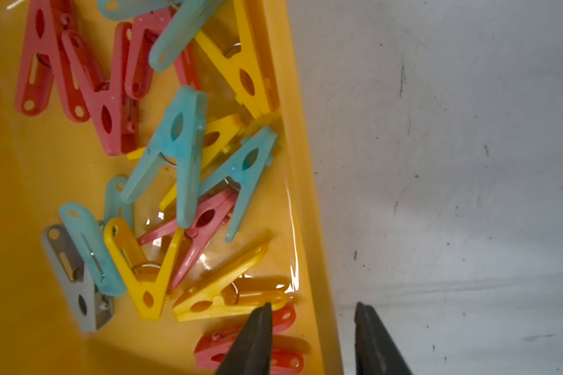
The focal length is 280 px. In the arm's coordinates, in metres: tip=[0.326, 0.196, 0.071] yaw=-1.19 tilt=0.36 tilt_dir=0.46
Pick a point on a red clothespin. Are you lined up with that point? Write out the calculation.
Red clothespin: pixel (212, 347)
Going straight down, the gripper lands at: (317, 322)
Error right in the image ≈ -0.055 m
Error up in the image ≈ -0.044 m
Image right, in the arm's axes = (cos(yaw), sin(yaw)) = (cos(-1.19), sin(-1.19)) = (0.372, -0.928)
Image up, in the arm's axes = (-sin(yaw), cos(yaw)) = (0.928, 0.372)
Move = error right × image right + error up × image up = -0.055 × (0.372, -0.928) + (-0.044) × (0.928, 0.372) = (-0.061, 0.035) m
Goal = tip + move = (0.326, 0.196) + (-0.061, 0.035) = (0.265, 0.231) m
Length of the move = √((-0.061)² + 0.035²) = 0.070 m
Lined up (within 0.02 m)? 0.070 ≥ 0.02, so no
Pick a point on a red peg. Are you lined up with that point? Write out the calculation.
Red peg: pixel (50, 16)
Going straight down, the gripper lands at: (317, 322)
Error right in the image ≈ -0.123 m
Error up in the image ≈ 0.107 m
Image right, in the arm's axes = (cos(yaw), sin(yaw)) = (cos(-1.19), sin(-1.19)) = (0.372, -0.928)
Image up, in the arm's axes = (-sin(yaw), cos(yaw)) = (0.928, 0.372)
Move = error right × image right + error up × image up = -0.123 × (0.372, -0.928) + 0.107 × (0.928, 0.372) = (0.054, 0.154) m
Goal = tip + move = (0.326, 0.196) + (0.054, 0.154) = (0.380, 0.350) m
Length of the move = √(0.054² + 0.154²) = 0.163 m
Lined up (within 0.02 m)? 0.163 ≥ 0.02, so no
